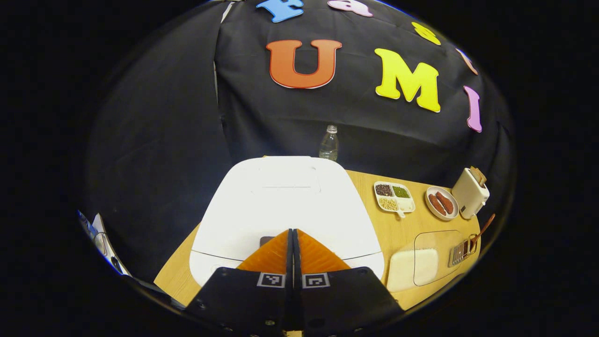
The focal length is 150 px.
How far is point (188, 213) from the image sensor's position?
595mm

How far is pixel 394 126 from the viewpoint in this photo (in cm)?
51.2

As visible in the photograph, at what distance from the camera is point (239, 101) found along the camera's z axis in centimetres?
58.5

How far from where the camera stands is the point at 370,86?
0.449m

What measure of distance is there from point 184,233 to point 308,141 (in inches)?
34.20

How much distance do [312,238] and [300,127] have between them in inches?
21.80

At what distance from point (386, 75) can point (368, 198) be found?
0.546 m

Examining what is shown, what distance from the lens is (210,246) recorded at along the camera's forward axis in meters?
0.141

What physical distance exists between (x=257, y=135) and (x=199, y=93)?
0.370 metres

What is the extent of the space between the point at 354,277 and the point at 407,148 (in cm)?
69.7

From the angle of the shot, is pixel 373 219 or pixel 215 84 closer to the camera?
pixel 373 219

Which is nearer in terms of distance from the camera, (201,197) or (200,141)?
(200,141)

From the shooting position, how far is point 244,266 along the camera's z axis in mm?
79

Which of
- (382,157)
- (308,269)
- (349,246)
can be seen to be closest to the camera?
(308,269)

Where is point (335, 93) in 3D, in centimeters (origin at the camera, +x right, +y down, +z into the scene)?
(14.2, -33.7, 50.2)

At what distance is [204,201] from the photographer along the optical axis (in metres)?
0.671

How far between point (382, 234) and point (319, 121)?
0.512 metres

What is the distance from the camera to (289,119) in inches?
23.38

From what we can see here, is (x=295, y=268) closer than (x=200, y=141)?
Yes

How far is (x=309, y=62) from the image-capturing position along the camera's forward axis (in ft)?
1.449

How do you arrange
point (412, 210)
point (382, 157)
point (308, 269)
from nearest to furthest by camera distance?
point (308, 269) → point (412, 210) → point (382, 157)

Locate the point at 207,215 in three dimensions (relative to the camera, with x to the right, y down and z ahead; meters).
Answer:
(-0.135, 0.076, 0.181)

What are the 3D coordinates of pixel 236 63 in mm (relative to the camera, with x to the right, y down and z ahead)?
(-277, -535, 458)
